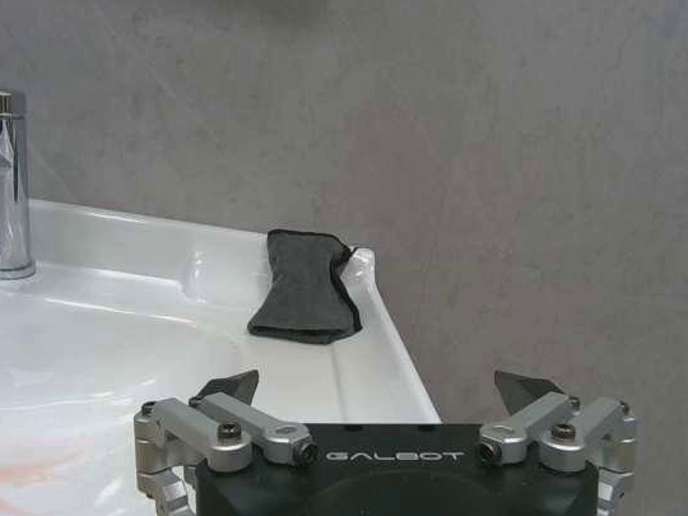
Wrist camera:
The spot at (143, 40) from the towel at (307, 289), distance?
(A) 32.4 cm (B) 20.0 cm (C) 12.4 cm
=> A
The towel at (307, 289) is less than 29 cm from camera, true?
(A) No (B) Yes
=> A
How far would I have to move to get from the spot at (496, 201) to the spot at (149, 13) in a straight line?
(A) 45.3 cm (B) 18.3 cm (C) 28.7 cm
=> A
Can you tell how far the spot at (593, 73) is from the camera?
(A) 39.7 cm (B) 59.6 cm
=> B
From the camera, how far is the spot at (149, 13)?
(A) 76.6 cm (B) 53.3 cm
=> B
From the camera, how far is the spot at (391, 181)?
(A) 30.3 cm (B) 60.9 cm
=> B
Checking: how far is the spot at (496, 201) from my camera right now?
(A) 129.9 cm (B) 62.9 cm (C) 554.2 cm (D) 268.3 cm
=> B
